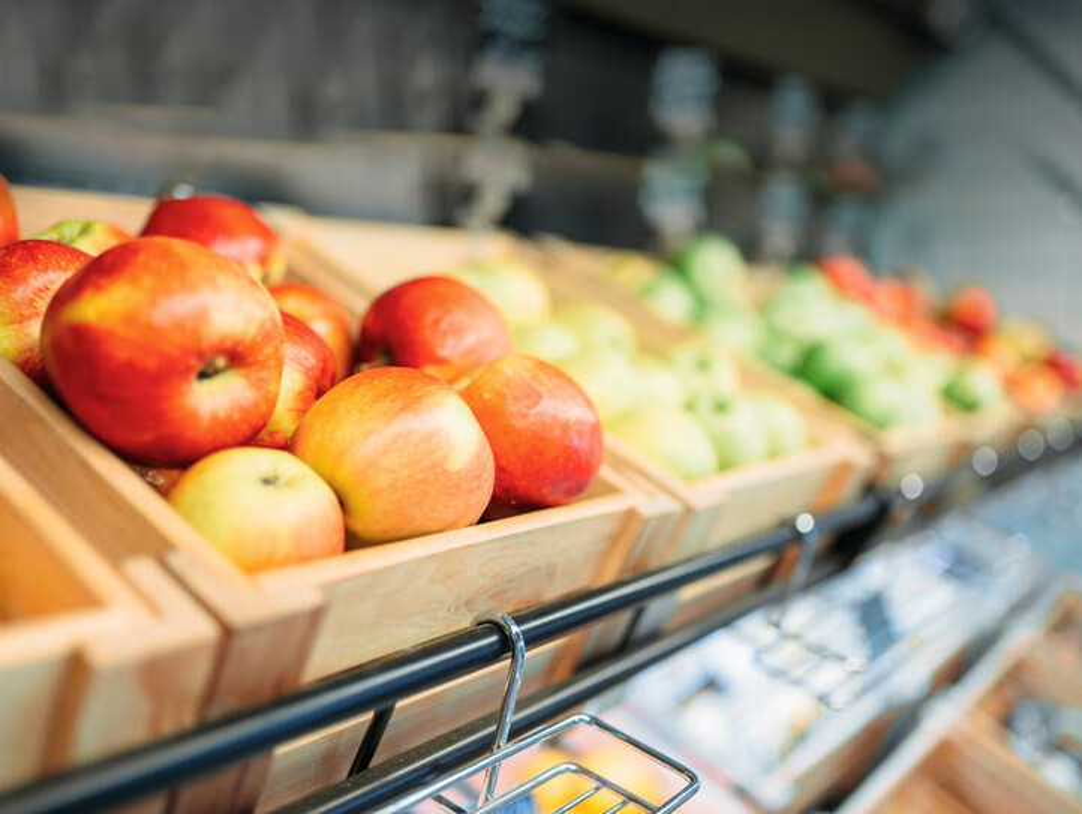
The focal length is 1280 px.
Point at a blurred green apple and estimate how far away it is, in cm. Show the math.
Pixel: (669, 439)
Endpoints: (624, 415), (717, 465)
Apparent size = √((717 − 624)² + (465 − 415)²) = 106 px
Real size ≈ 6.0 cm
Distance from the camera = focal length × real size / apparent size = 1280 × 6.0 / 106 = 72.5 cm
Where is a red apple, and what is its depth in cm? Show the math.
Pixel: (165, 351)
Endpoints: (48, 309), (276, 390)
Apparent size = √((276 − 48)² + (390 − 309)²) = 242 px
Real size ≈ 9.3 cm
Distance from the camera = focal length × real size / apparent size = 1280 × 9.3 / 242 = 49.2 cm
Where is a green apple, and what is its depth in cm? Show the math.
Pixel: (261, 507)
Endpoints: (177, 481), (345, 534)
Apparent size = √((345 − 177)² + (534 − 481)²) = 176 px
Real size ≈ 6.8 cm
Distance from the camera = focal length × real size / apparent size = 1280 × 6.8 / 176 = 49.5 cm
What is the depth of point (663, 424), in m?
0.73
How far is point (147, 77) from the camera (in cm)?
86.6
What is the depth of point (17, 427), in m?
0.51
